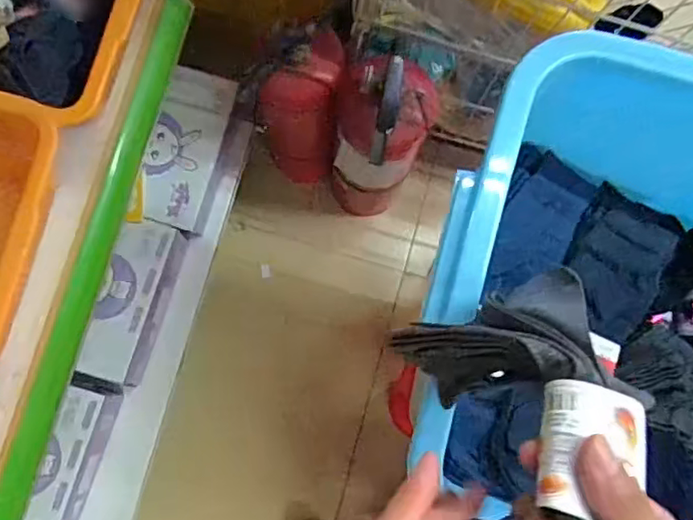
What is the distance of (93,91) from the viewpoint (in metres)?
0.521

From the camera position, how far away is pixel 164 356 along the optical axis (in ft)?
3.239

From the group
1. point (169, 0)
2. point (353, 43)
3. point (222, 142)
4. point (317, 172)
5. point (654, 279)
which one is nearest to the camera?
point (654, 279)

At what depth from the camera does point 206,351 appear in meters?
1.165

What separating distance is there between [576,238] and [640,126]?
0.576ft

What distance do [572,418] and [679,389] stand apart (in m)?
0.382

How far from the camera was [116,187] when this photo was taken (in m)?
0.654

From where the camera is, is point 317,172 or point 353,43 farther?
point 317,172

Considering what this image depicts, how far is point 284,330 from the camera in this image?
1.168 metres

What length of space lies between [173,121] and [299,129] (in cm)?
23.0

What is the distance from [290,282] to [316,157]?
24.1 centimetres

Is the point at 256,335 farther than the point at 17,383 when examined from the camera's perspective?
Yes

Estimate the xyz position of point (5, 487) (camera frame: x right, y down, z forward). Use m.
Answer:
(-0.337, 0.224, 0.604)

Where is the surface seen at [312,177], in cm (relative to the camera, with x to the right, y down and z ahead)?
(-6.2, -15.0, 111.5)

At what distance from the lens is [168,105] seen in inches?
37.03

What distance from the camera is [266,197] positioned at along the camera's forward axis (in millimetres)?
1122

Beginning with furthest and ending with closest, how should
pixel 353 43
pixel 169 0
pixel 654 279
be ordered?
pixel 353 43
pixel 169 0
pixel 654 279

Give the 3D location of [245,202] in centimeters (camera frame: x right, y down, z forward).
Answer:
(-18.5, -10.5, 112.3)

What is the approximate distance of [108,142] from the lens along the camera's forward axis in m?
0.637

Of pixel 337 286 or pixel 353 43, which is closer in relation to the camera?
pixel 353 43

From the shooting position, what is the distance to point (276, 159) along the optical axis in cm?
110.0

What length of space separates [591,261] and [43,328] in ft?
1.788

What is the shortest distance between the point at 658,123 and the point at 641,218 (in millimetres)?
127
